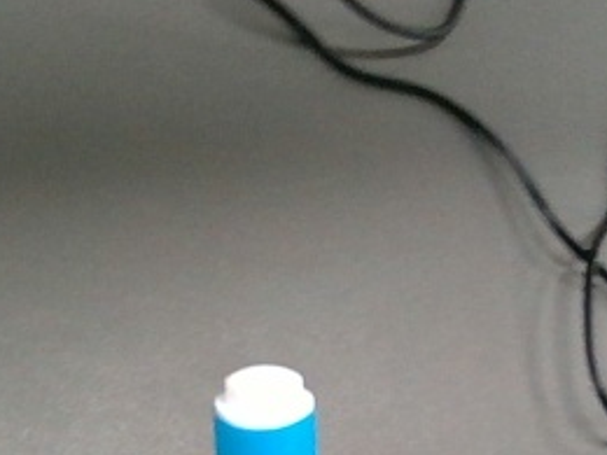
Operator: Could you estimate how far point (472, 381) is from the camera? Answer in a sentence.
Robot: Seen from the camera, point (472, 381) lies at a depth of 12.8 inches.
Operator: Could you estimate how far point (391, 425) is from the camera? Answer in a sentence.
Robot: Seen from the camera, point (391, 425) lies at a depth of 12.0 inches.
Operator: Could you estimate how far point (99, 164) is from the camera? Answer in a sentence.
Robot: Seen from the camera, point (99, 164) lies at a depth of 12.1 inches.
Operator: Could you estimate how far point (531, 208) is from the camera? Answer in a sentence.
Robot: Seen from the camera, point (531, 208) lies at a depth of 14.6 inches.
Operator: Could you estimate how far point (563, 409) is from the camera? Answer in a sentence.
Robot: Seen from the camera, point (563, 409) lies at a depth of 13.2 inches.
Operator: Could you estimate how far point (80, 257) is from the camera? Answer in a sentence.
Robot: Seen from the camera, point (80, 257) lies at a depth of 11.4 inches.
